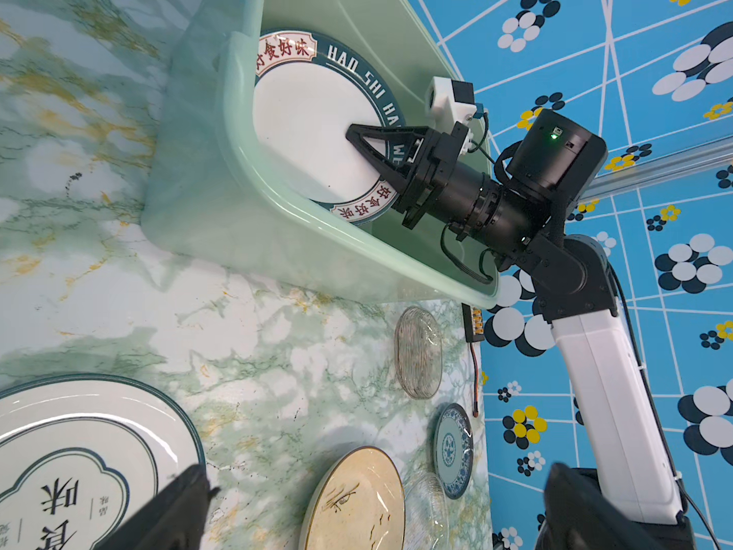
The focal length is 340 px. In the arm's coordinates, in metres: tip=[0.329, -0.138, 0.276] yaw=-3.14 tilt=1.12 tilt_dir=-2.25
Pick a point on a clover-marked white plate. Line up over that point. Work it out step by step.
Clover-marked white plate: at (5, 492)
Going straight down, the gripper lands at: (85, 434)
Gap right in the picture: about -0.032 m
Gap up in the picture: about -0.028 m
Picture right, in the arm's axes = (cos(yaw), sin(yaw)) = (cos(-3.14), sin(-3.14)) = (-1.000, -0.002)
Picture up, in the arm's axes = (-sin(yaw), cos(yaw)) = (0.002, -1.000)
Move = gap right * picture right + gap up * picture up = -0.032 * (-1.000, -0.002) + (-0.028) * (0.002, -1.000) = (0.032, 0.028) m
Target = tip + move = (0.329, -0.138) + (0.032, 0.028) = (0.361, -0.110) m
Length of the move = sqrt(0.032^2 + 0.028^2) = 0.043 m
Already lined up (within 0.02 m)? 0.043 >= 0.02, so no
